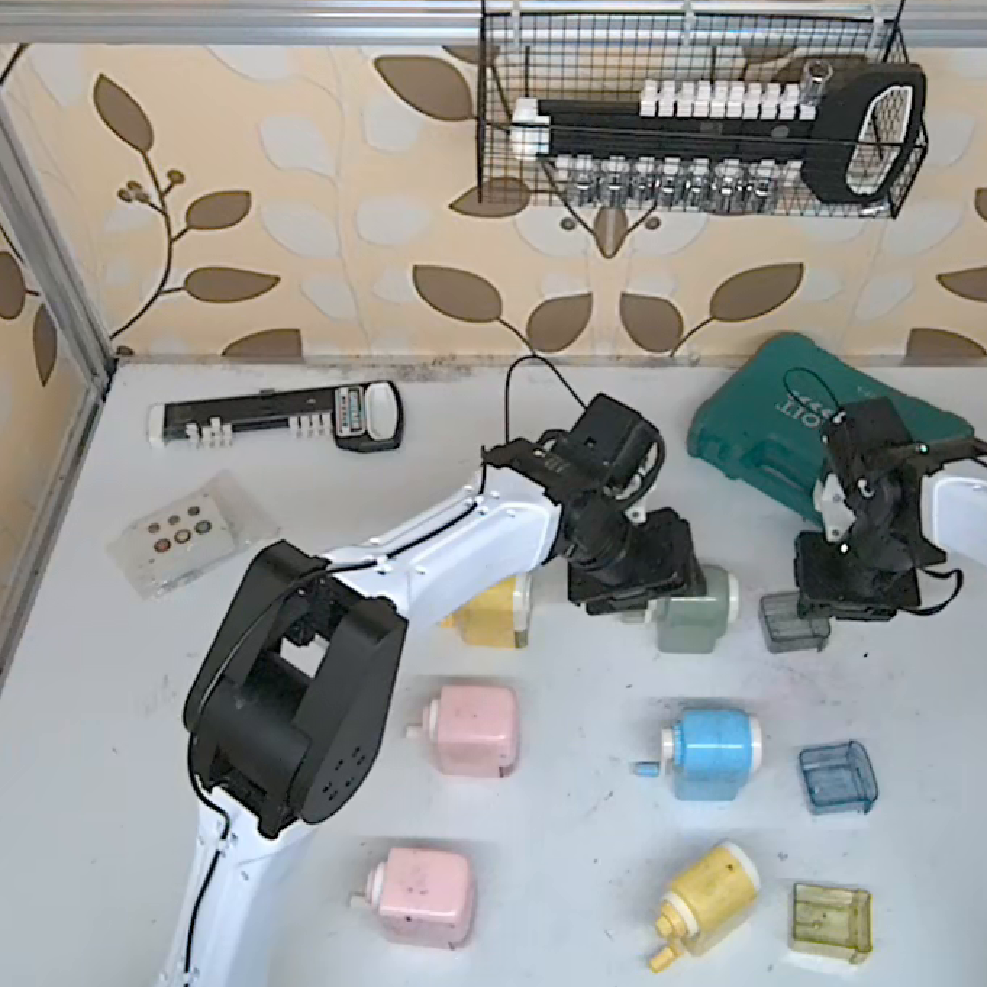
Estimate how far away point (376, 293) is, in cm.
119.2
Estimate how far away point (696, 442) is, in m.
1.113
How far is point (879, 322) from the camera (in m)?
1.219
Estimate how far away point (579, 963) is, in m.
0.819
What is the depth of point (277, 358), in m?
1.251
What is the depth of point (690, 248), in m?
1.138
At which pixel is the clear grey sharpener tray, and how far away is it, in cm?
(784, 632), 100.0 cm
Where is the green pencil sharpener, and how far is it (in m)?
(689, 625), 0.956 m
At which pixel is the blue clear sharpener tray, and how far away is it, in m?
(839, 779), 0.920 m
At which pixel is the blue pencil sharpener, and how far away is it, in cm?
(706, 752), 85.0 cm
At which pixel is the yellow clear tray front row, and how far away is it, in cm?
(825, 921), 84.5 cm
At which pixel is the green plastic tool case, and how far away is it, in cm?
(789, 410), 111.3 cm
